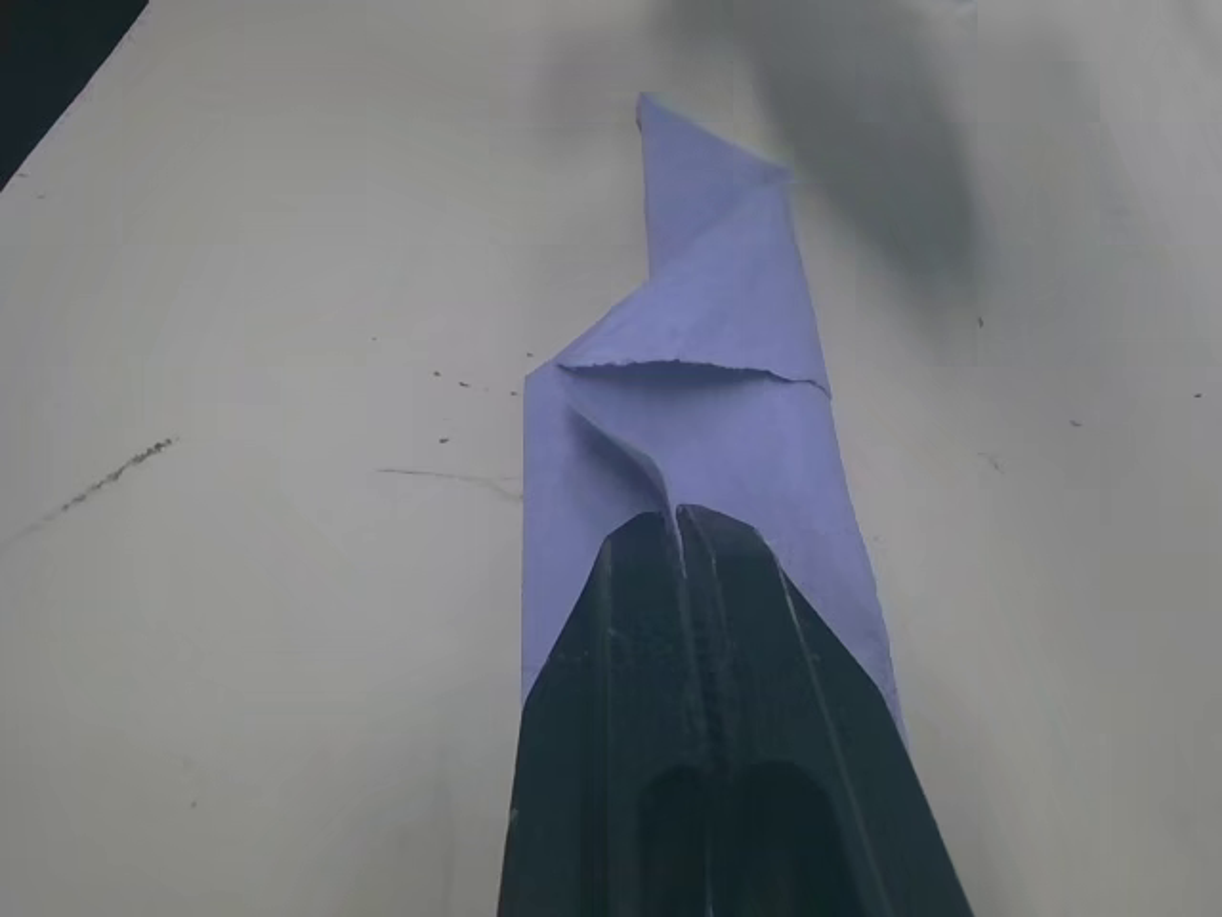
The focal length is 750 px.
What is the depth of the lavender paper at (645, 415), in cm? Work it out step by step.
Real span ≈ 4.7 cm
Opposite edges: (523, 415), (831, 417)
Span in pixels = √((831 − 523)² + (417 − 415)²) = 308 px
Depth = focal length × real span / span in pixels = 750 × 4.7 / 308 = 11.4 cm
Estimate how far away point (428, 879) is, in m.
0.086
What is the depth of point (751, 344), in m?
0.120
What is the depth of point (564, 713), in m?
0.064
